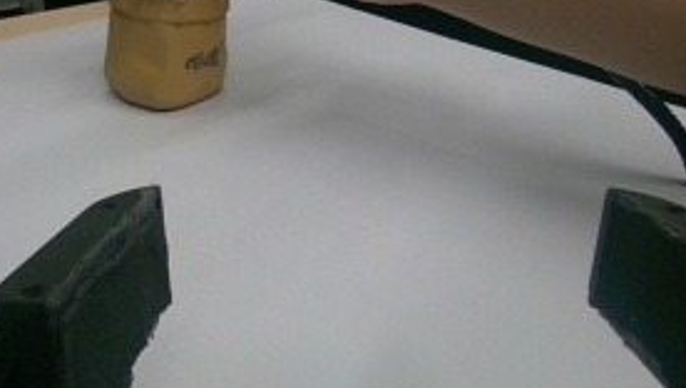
Prompt: Point (x=311, y=192) vs point (x=80, y=329), which is nearer the lens? Answer in a sentence.
Response: Point (x=80, y=329) is nearer the lens.

Prompt: Is point (x=528, y=58) farther from the camera than point (x=416, y=88), or is it the other way around? Tell me briefly.
Response: Probably point (x=528, y=58).

Prompt: Am I right that point (x=406, y=43) is closer to the camera than point (x=433, y=165), or not? (yes/no)
Response: No.

Prompt: Would you say point (x=145, y=38) sits under 10 cm away from the camera? (yes/no)
Response: No.

Prompt: how far apart point (x=145, y=38) and point (x=311, y=192)
Measure in centimeters. Tell me briefly.
Response: Just about 14.5 cm.

